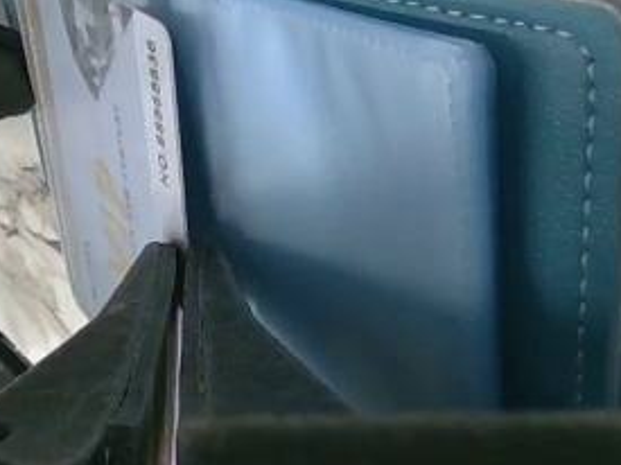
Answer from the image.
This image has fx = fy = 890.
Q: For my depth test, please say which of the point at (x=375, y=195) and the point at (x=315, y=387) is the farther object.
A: the point at (x=375, y=195)
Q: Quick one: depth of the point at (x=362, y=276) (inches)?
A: 5.0 in
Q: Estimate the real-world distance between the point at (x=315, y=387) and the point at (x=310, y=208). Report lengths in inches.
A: 1.8 in
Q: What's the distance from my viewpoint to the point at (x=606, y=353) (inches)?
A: 3.9 in
